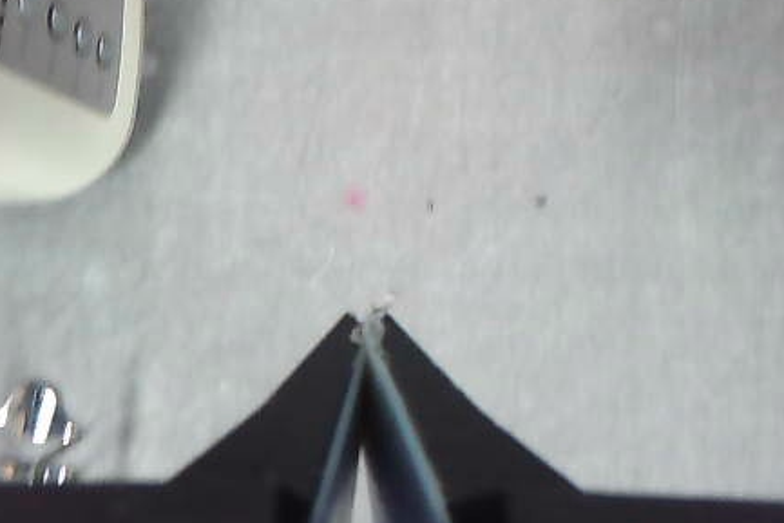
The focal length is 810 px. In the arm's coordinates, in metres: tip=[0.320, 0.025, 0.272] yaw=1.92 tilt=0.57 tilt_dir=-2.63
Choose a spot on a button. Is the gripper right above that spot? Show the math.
Button: at (82, 35)
Going straight down, the gripper lands at: (432, 331)
Offset right in the image ≈ -0.138 m
Offset up in the image ≈ 0.116 m
Image right, in the arm's axes = (cos(yaw), sin(yaw)) = (cos(1.92), sin(1.92)) = (-0.342, 0.940)
Image up, in the arm's axes = (-sin(yaw), cos(yaw)) = (-0.940, -0.342)
Move = offset right · image right + offset up · image up = -0.138 · (-0.342, 0.940) + 0.116 · (-0.940, -0.342) = (-0.062, -0.169) m
New position = tip + move = (0.320, 0.025) + (-0.062, -0.169) = (0.258, -0.144) m
Length of the move = √((-0.062)² + (-0.169)²) = 0.180 m
Lined up (within 0.02 m)? 0.180 ≥ 0.02, so no
